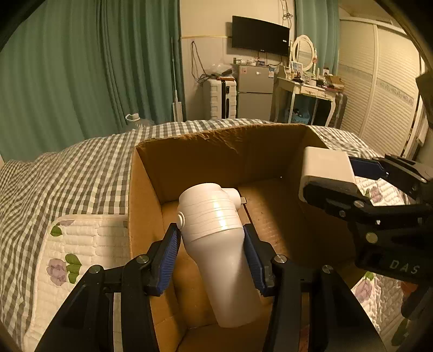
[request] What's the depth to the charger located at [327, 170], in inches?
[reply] I'd estimate 4.2 in.
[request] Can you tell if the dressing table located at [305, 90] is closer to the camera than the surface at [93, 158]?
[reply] no
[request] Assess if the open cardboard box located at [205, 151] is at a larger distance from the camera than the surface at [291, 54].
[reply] no
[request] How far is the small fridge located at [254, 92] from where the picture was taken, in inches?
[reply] That's 58.7 in.
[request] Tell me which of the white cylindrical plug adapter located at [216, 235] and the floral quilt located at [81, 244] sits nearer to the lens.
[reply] Looks like the white cylindrical plug adapter.
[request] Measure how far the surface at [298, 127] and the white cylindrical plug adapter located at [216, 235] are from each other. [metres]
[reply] Looks like 0.180 m.
